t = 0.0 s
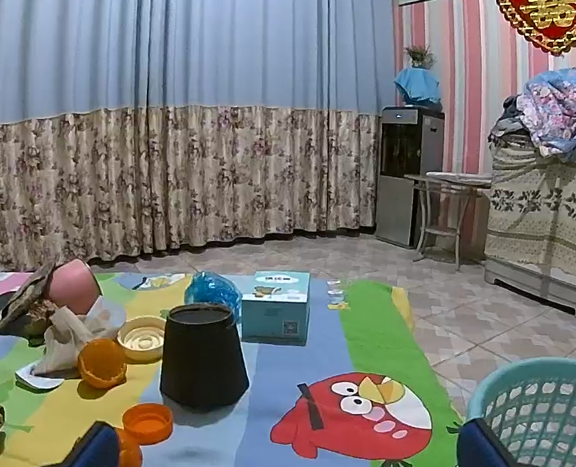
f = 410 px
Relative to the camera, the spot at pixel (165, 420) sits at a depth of 283 mm.
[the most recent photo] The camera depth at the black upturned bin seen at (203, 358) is 304 mm.
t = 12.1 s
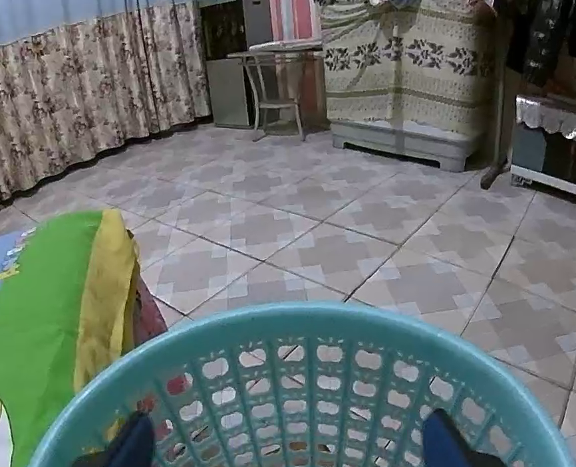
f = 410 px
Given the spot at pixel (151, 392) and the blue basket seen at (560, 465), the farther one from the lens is the spot at pixel (151, 392).
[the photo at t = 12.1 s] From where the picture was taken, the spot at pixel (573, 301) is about 944 mm away.
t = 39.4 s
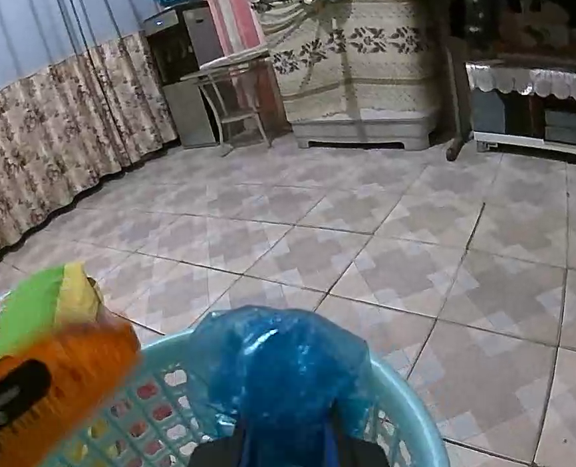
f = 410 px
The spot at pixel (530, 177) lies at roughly 1407 mm from the camera.
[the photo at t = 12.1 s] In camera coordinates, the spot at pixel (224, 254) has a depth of 1283 mm.
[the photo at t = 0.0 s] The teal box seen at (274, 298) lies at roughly 433 mm from the camera.
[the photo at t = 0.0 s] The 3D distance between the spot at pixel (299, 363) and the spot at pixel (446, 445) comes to 168 mm.
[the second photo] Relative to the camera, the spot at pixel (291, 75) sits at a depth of 2480 mm.
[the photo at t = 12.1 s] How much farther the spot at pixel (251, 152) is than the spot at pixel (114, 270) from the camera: 1834 mm.
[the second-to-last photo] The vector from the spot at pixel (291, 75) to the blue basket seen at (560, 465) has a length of 2606 mm.
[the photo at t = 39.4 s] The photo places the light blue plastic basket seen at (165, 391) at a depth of 269 mm.
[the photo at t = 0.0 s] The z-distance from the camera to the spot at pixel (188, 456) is 248 mm.
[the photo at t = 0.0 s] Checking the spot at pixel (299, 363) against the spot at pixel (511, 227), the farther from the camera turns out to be the spot at pixel (511, 227).
